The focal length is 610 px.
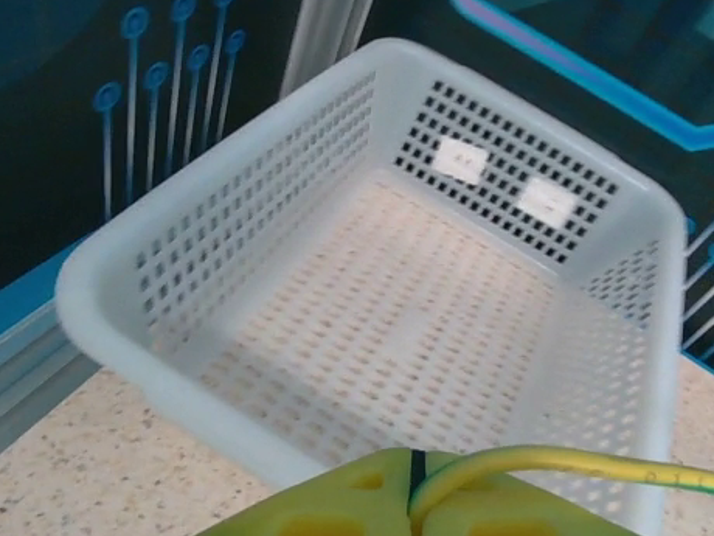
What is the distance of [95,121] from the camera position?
34.2 cm

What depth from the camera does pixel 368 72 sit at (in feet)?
1.41

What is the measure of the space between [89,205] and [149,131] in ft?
0.19

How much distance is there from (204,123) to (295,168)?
0.325ft

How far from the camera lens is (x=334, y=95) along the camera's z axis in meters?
0.40

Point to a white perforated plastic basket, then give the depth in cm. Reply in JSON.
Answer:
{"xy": [148, 278], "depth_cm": 28.3}

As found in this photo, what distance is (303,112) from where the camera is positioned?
0.36 meters

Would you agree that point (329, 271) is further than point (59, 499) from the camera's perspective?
Yes

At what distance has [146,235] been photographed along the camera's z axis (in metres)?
0.27

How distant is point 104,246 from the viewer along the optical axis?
9.89 inches

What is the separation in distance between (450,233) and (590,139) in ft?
0.43

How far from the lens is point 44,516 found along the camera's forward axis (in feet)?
0.91

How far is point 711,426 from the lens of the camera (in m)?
0.44

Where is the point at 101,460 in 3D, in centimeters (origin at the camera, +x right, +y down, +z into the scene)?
(-12.2, 9.2, 30.1)

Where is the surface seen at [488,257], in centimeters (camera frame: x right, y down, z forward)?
(10.5, -0.9, 47.8)

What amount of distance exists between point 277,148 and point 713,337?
39.5 cm

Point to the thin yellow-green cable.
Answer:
(658,477)

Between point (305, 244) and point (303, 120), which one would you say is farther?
point (305, 244)
